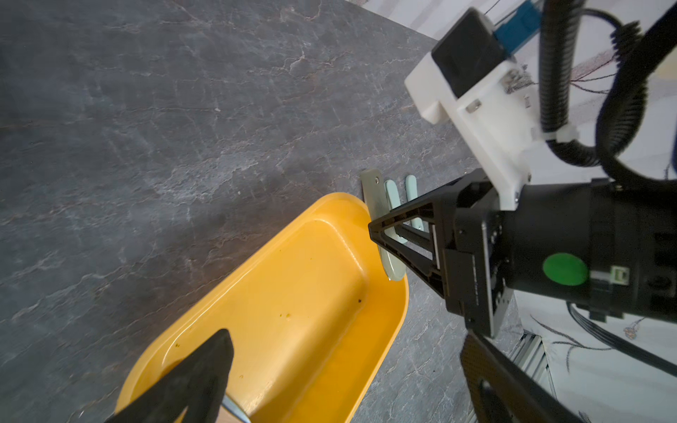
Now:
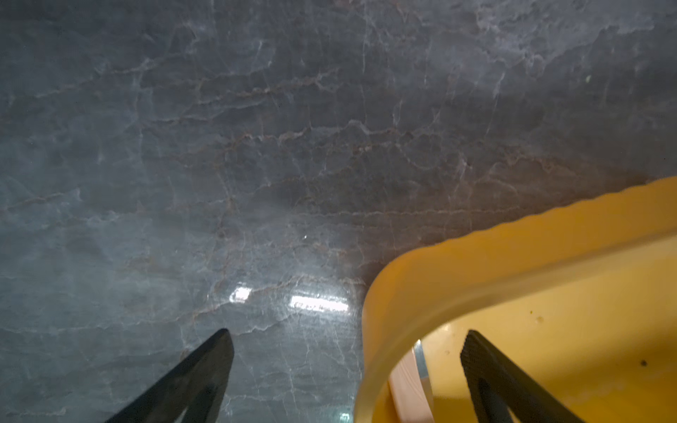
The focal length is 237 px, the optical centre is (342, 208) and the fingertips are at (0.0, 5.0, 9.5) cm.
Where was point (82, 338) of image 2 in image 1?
out of view
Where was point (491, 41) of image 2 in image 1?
[171, 197]
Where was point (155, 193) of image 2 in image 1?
out of view
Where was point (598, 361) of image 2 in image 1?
[337, 315]
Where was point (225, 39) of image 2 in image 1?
out of view
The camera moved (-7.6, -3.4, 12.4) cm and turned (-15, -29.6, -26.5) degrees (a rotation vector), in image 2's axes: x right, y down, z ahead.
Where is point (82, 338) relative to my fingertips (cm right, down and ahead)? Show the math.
Match in image 1: out of view, so can't triangulate
Estimated depth ≈ 13.7 cm
Right of the camera ≈ -15.1 cm
Down from the camera ≈ 7.1 cm
From the fingertips = (right, down, depth) - fingertips = (-15.1, 7.1, 13.7) - (0.0, 5.0, 9.5) = (-15.1, 2.1, 4.2) cm
Between the fingers? no
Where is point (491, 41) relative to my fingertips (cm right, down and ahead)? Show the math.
Match in image 1: (171, 197)
Lens distortion: small
Without the rotation = (171, 197) rotated by (15, 29.6, 26.5) degrees = (340, 99)
Parallax in x = 340 - 491 = -151 px
Pixels from centre = 340 - 342 = -2 px
Depth = (focal length · move right - pixels from centre · move ahead) / parallax = (237 · (-7.6) - (-2) · 12.4) / (-151) = (-1801.2 - (-24.8)) / (-151) = -1776.4 / (-151) = 11.8 cm
Right of the camera ≈ 7.4 cm
Down from the camera ≈ -7.8 cm
From the fingertips = (right, down, depth) - fingertips = (7.4, -7.8, 11.8) - (0.0, 5.0, 9.5) = (7.4, -12.8, 2.3) cm
Between the fingers? no
